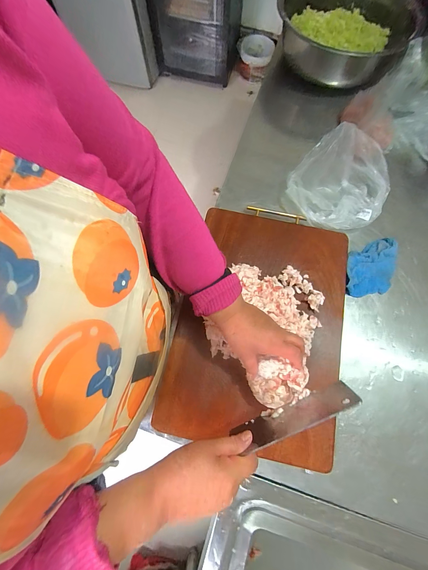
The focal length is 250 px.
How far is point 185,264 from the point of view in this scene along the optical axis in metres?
0.35

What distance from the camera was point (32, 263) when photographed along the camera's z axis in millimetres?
143

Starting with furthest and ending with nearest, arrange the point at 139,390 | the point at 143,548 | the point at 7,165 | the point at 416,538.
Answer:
the point at 143,548 > the point at 416,538 > the point at 139,390 > the point at 7,165

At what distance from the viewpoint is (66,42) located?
17.7cm

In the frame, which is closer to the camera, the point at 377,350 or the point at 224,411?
the point at 224,411

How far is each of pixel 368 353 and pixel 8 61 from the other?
2.084 ft

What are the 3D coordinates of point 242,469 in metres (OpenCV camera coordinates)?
(0.034, 0.220, 0.303)

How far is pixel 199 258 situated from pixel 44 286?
0.22m

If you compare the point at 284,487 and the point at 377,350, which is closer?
the point at 284,487

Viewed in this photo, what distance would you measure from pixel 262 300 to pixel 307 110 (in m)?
0.68

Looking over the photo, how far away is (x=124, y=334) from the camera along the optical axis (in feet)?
0.69

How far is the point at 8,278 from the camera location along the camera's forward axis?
134 millimetres

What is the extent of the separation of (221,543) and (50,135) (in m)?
0.62

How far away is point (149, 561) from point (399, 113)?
1746 mm

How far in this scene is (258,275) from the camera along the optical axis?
0.53 metres

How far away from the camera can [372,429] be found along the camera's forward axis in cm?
48.3

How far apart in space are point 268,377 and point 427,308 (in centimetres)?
40.8

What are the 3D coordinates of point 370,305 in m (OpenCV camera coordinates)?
(0.341, 0.044, 0.552)

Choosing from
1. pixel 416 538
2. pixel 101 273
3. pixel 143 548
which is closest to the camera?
pixel 101 273

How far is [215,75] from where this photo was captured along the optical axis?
1.90 metres

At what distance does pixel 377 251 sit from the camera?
1.816 ft

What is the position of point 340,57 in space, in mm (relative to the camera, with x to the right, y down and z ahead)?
(320, -576, 644)

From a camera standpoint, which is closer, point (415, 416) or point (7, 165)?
point (7, 165)
